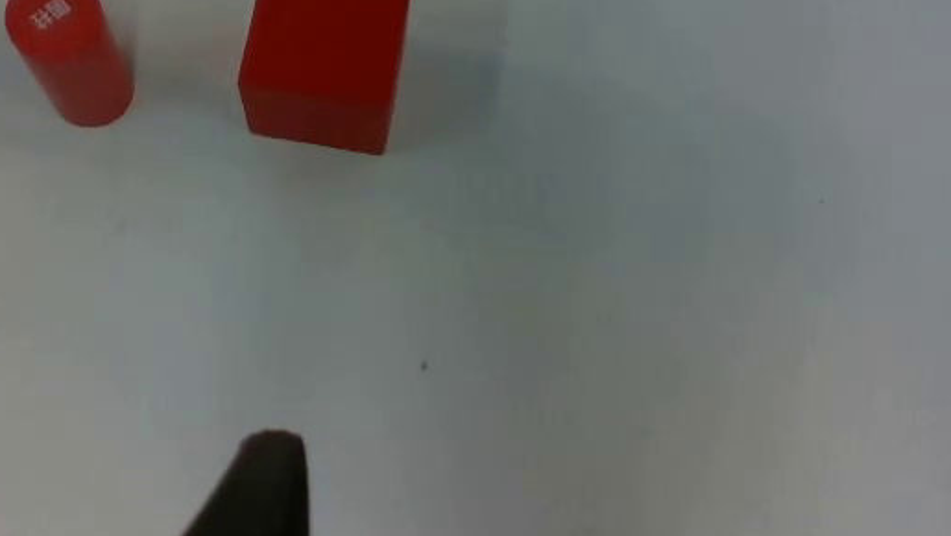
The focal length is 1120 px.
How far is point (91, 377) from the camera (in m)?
0.367
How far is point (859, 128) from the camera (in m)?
0.395
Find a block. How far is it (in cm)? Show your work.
Pixel: (320, 63)
Edge pixels: (248, 39), (399, 64)
Size in pixels = √((399 - 248)² + (64 - 39)²) = 153 px
Actual size ≈ 4.7 cm
Depth = focal length · actual size / size in pixels = 1120 · 4.7 / 153 = 34.4 cm
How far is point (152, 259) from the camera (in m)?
0.379
